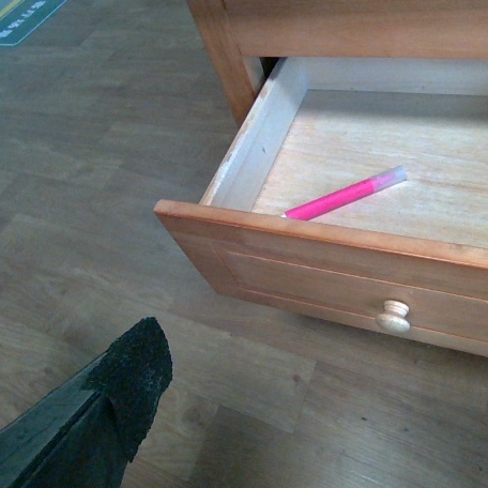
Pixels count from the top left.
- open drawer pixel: (299, 253)
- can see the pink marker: YES
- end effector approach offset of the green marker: No green marker in view
